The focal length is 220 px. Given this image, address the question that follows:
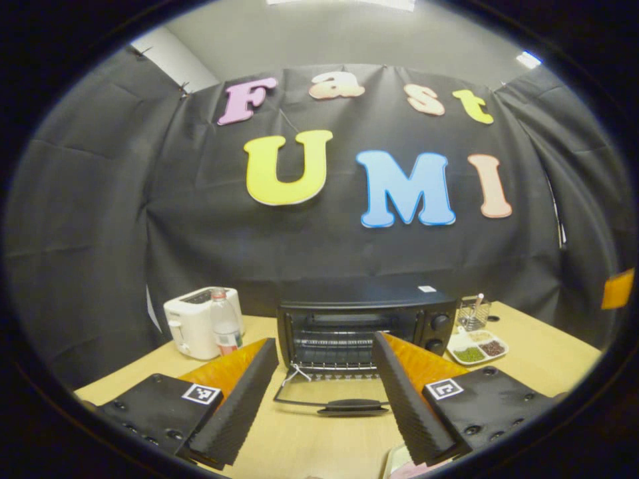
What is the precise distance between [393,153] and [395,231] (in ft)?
1.14

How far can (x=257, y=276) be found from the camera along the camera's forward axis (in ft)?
2.45

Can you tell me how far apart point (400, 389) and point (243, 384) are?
0.07 metres

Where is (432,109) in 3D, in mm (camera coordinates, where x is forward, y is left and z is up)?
(728, -539, 706)

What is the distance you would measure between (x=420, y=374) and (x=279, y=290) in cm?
70.2

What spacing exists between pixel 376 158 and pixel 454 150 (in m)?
0.38

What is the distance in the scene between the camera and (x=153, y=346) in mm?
623

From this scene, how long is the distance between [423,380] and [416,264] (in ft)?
2.24

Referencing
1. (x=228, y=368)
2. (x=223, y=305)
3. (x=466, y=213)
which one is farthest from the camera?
(x=466, y=213)

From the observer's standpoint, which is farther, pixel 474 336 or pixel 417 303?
pixel 474 336

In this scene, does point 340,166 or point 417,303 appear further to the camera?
point 340,166

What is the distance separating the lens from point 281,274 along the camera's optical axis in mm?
739

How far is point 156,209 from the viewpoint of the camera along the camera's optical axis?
0.76 meters

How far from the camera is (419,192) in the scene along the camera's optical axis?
705 mm

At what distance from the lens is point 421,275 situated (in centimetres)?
68.4

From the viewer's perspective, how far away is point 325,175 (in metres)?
0.73

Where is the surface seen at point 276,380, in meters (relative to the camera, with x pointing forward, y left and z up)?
(0.370, 0.095, -0.358)

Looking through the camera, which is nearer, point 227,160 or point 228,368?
point 228,368

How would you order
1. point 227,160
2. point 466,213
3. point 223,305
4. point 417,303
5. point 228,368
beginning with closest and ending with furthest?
point 228,368 < point 417,303 < point 223,305 < point 466,213 < point 227,160

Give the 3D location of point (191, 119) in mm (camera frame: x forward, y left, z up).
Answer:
(840, 705, 758)

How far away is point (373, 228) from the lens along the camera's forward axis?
28.09 inches

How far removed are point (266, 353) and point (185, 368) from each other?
1.581ft

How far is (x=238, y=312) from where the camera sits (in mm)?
588
